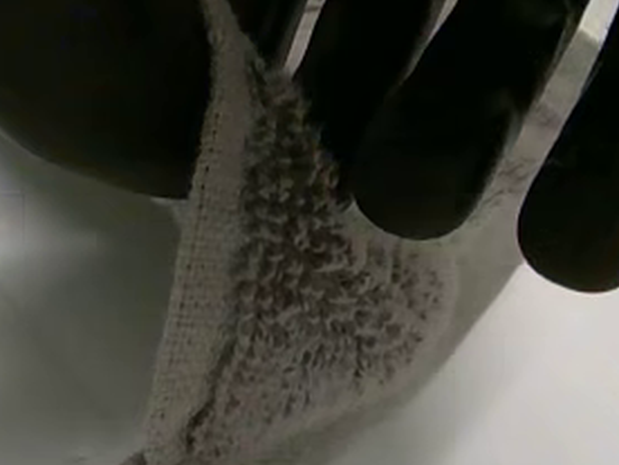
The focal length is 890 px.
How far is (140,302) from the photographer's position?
17.1 centimetres

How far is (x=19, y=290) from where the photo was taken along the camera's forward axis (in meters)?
0.158

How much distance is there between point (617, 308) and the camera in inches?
10.86

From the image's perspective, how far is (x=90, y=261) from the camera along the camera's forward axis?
6.78 inches

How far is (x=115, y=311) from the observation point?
0.167 m

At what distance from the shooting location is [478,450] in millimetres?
195

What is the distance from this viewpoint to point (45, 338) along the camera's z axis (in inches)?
6.06

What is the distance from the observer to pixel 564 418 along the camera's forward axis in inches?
8.66
